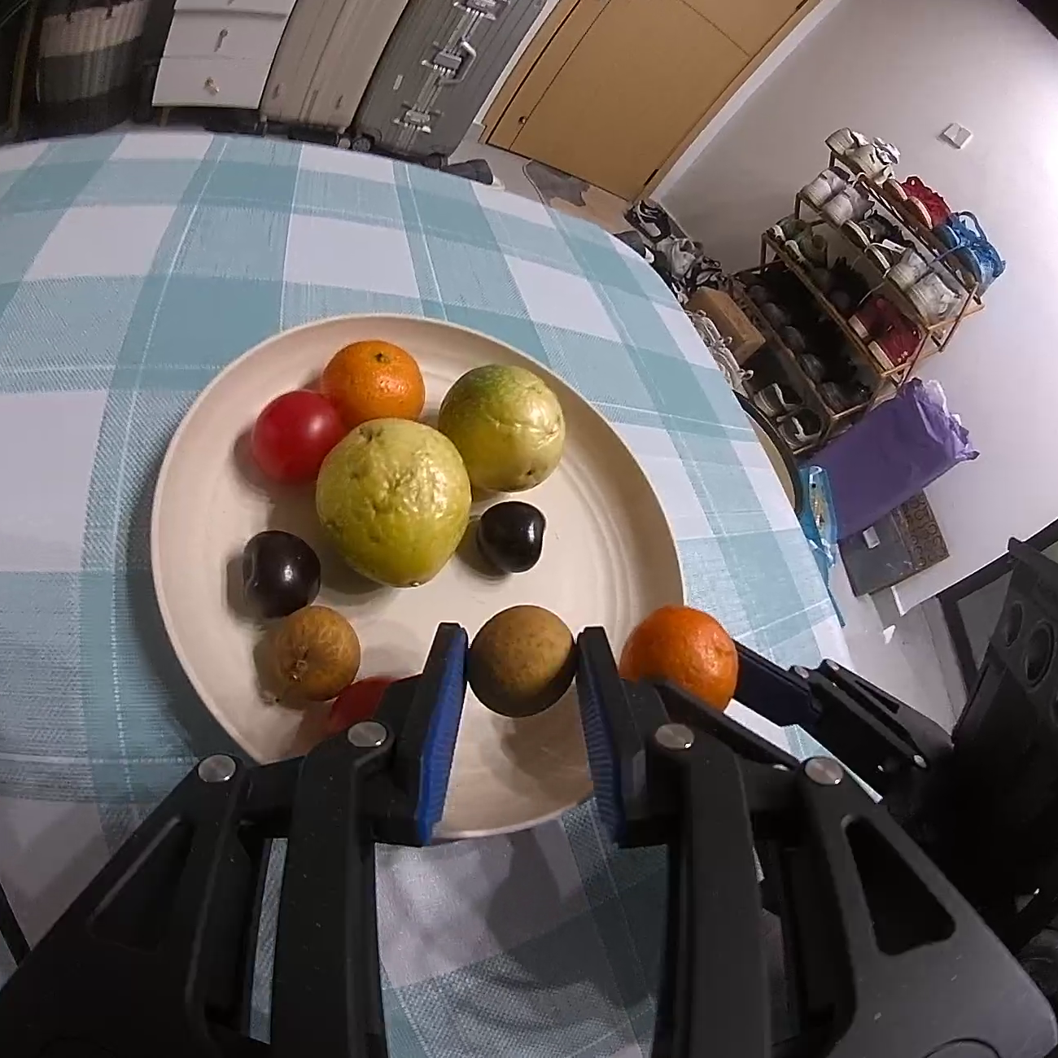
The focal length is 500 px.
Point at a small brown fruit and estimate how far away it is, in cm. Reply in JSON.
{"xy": [523, 652], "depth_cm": 11.4}
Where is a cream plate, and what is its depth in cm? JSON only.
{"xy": [609, 563], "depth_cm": 21.7}
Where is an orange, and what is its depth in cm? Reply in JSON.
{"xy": [681, 644], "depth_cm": 14.0}
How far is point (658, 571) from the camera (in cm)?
20.9
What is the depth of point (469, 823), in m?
0.12
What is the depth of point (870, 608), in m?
1.36
